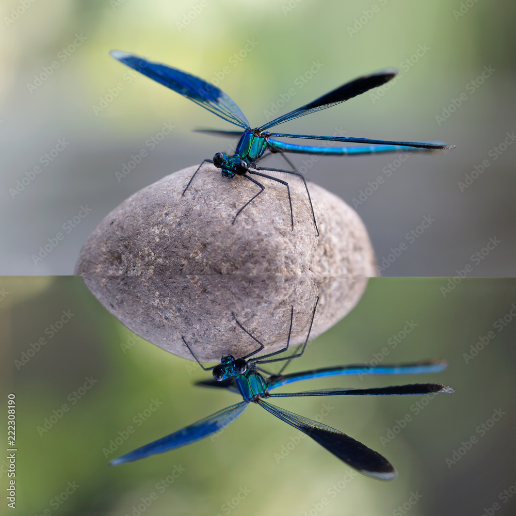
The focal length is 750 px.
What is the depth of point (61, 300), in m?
0.130
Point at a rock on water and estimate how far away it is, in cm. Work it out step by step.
Location: (226, 263)
Opposite edges: (75, 268), (372, 259)
Span in the image = √((372 − 75)² + (268 − 259)²) = 297 px
Real span ≈ 4.9 cm
Depth = focal length × real span / span in the image = 750 × 4.9 / 297 = 12.4 cm
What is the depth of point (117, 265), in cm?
12.7
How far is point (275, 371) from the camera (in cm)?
12.1
